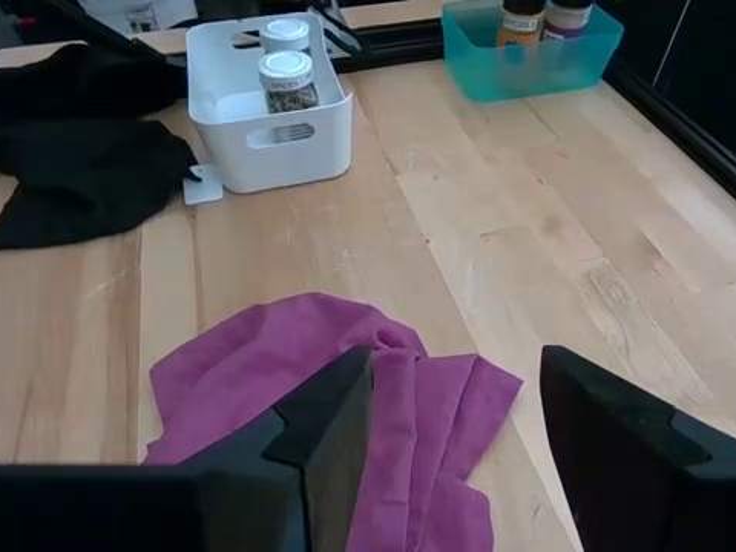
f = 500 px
Say the depth of the point at (676, 354). Answer in meters. Tell me briefly.
Somewhere near 0.341 metres.
Please report the distance between the lens and the point at (710, 123). Answer in meters. Tell me briefly.
Around 1.644 metres.
Depth of the white bin near (267, 141) from the viewer? Answer in meters. Tell me briefly.
0.442 metres.
I'm wondering how far the white bin near (267, 141) is from the point at (151, 282). Answer in meters. Tell me briefly.
It's about 0.153 metres.
Is it the point at (425, 341) or the point at (305, 149) that's closer to the camera? Tell me briefly.
Going with the point at (425, 341).
I'm wondering how far the point at (305, 149) is from the point at (425, 341). Answer in meters. Tell me briefly.
It comes to 0.211 metres.
